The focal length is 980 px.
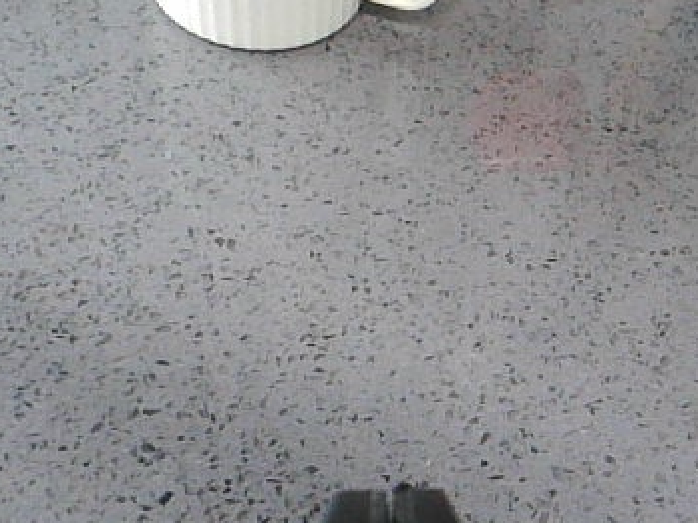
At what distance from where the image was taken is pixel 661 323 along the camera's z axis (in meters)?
0.275

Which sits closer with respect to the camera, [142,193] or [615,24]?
[142,193]

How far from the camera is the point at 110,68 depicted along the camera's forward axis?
0.323 m

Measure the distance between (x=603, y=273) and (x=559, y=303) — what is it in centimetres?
1.9

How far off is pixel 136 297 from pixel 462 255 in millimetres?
94

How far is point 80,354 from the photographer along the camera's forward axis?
10.06 inches

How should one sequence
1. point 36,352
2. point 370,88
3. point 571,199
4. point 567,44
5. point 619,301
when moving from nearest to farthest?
1. point 36,352
2. point 619,301
3. point 571,199
4. point 370,88
5. point 567,44

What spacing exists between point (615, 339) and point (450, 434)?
5.8 centimetres

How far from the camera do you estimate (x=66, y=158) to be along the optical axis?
0.299 metres

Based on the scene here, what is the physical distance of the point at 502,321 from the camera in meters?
0.273

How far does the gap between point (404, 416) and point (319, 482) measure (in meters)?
0.029

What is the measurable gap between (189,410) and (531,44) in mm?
185

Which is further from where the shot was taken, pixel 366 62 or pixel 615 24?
pixel 615 24

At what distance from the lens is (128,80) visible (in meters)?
0.321

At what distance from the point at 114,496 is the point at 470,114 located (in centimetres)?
16.9

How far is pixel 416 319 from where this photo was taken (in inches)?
10.66

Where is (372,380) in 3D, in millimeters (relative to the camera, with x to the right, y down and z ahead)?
(6, 32, 257)

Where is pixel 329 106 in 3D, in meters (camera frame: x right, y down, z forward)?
(-0.006, -0.050, 0.321)

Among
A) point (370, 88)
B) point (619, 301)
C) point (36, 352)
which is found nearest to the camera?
point (36, 352)

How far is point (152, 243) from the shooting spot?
281mm

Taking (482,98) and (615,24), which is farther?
(615,24)

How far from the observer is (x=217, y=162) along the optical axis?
11.91 inches

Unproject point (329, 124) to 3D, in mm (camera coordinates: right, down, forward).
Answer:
(-6, -44, 316)
